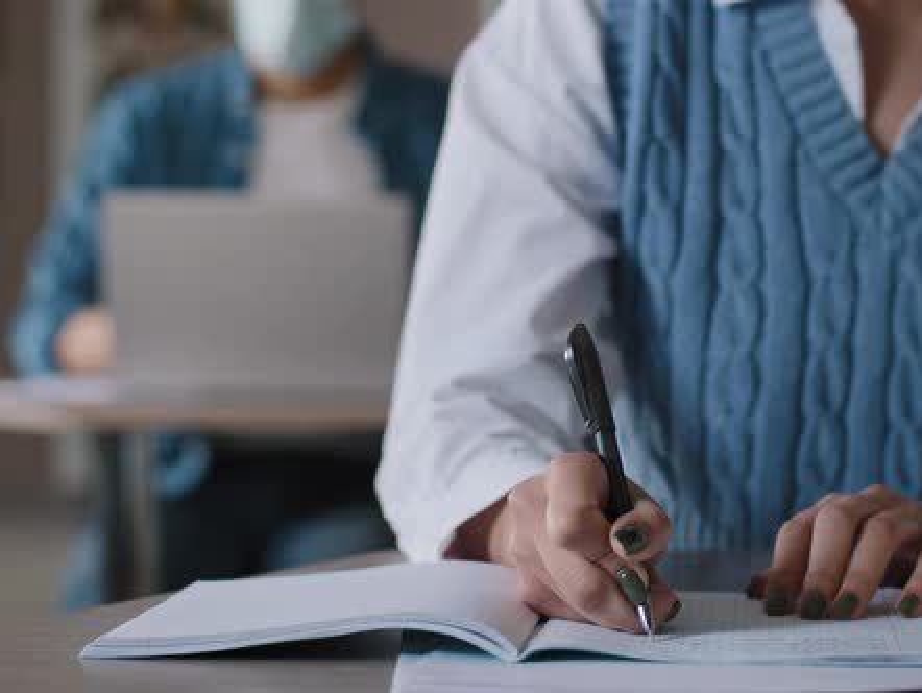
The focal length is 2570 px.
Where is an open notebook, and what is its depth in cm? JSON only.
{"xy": [507, 625], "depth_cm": 108.2}
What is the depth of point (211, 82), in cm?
300.3
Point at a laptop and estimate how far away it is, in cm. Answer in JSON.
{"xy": [255, 293], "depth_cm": 234.5}
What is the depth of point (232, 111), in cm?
298.2
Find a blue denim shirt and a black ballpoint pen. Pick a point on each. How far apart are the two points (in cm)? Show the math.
Blue denim shirt: at (195, 157), depth ≈ 296.4 cm
Black ballpoint pen: at (603, 445), depth ≈ 116.6 cm
Difference in the image plane ≈ 54.6 cm
Depth difference = 296.4 − 116.6 = 179.8 cm
Straight-line distance = √(difference in the image plane² + depth difference²) = √(54.6² + 179.8²) = 187.9 cm
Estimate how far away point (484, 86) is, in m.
1.507
